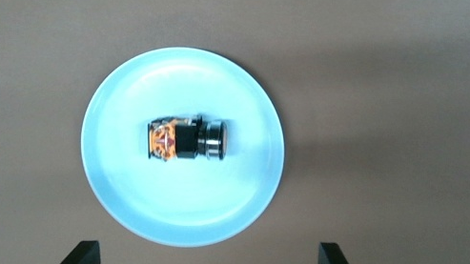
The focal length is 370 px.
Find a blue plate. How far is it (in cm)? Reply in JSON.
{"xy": [177, 202], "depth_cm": 35.7}
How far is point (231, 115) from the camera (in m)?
0.335
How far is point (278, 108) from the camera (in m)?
0.340
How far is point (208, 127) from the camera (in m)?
0.321
